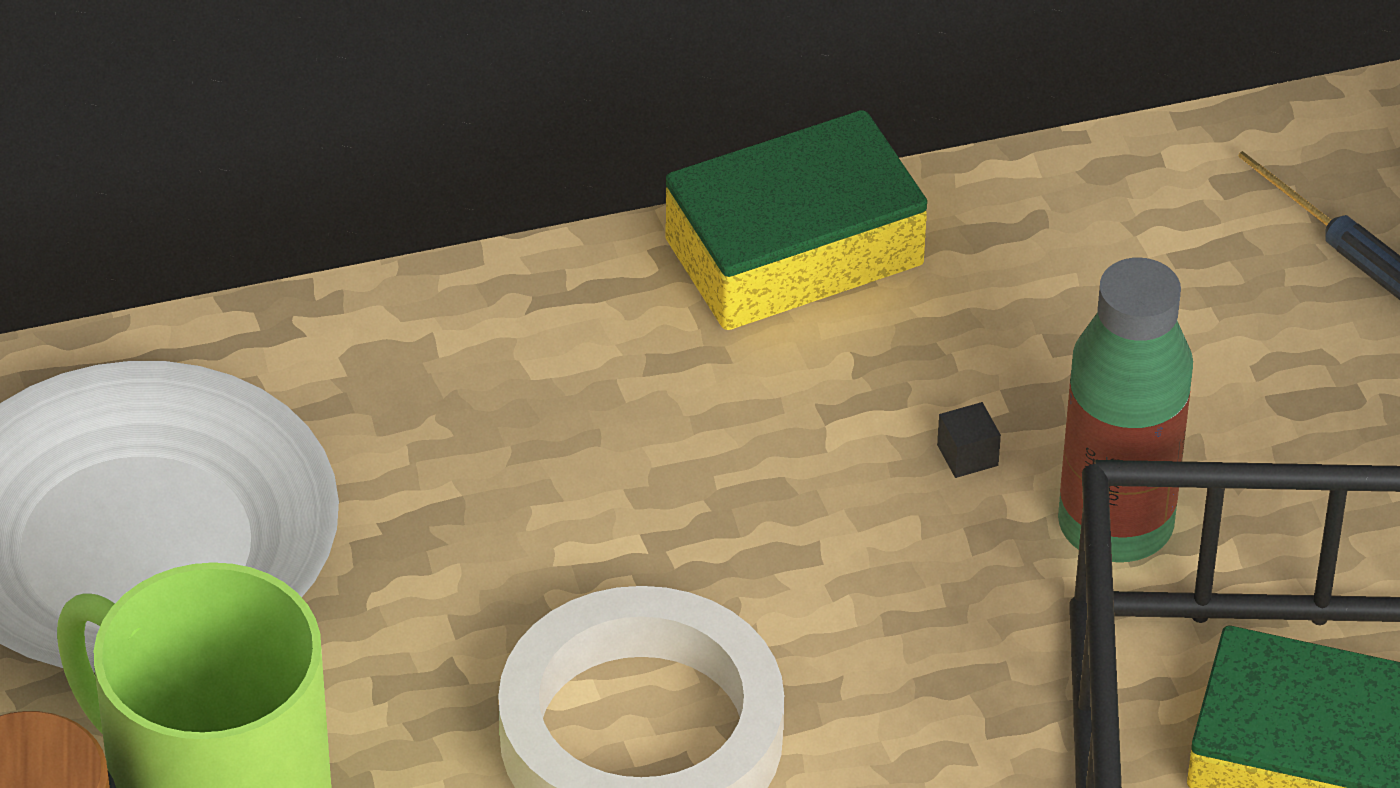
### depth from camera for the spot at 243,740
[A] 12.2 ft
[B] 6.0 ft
B

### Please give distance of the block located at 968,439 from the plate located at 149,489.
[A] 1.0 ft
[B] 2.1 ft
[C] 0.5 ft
A

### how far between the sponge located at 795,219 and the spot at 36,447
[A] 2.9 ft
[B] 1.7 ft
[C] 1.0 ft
C

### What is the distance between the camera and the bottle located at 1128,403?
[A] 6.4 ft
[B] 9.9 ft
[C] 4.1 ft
A

